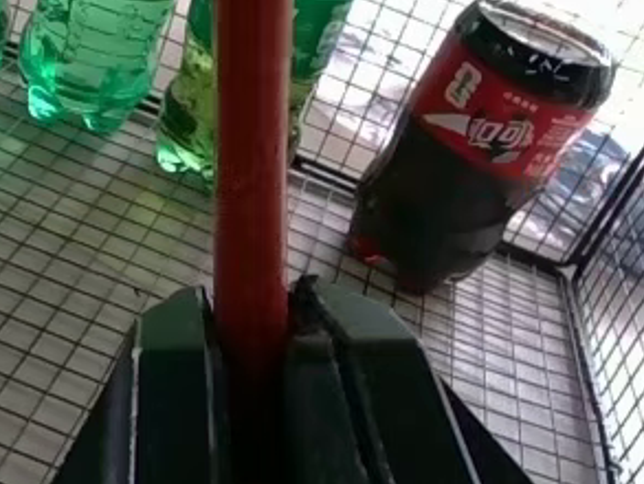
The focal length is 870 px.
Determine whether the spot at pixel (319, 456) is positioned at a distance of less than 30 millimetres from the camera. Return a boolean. False
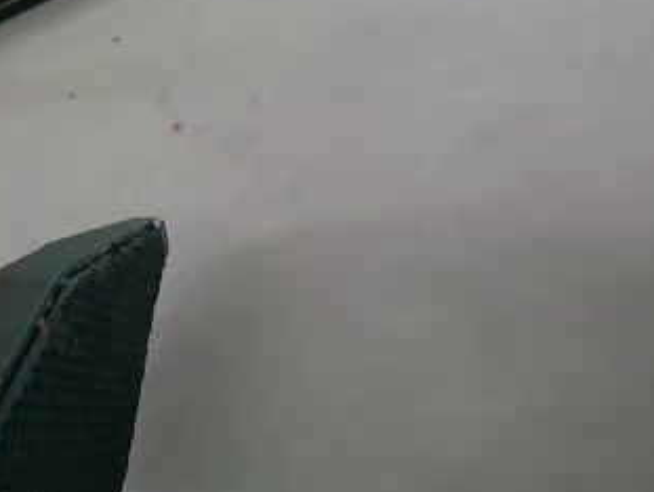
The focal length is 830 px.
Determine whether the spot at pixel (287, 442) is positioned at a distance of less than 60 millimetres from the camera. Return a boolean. False
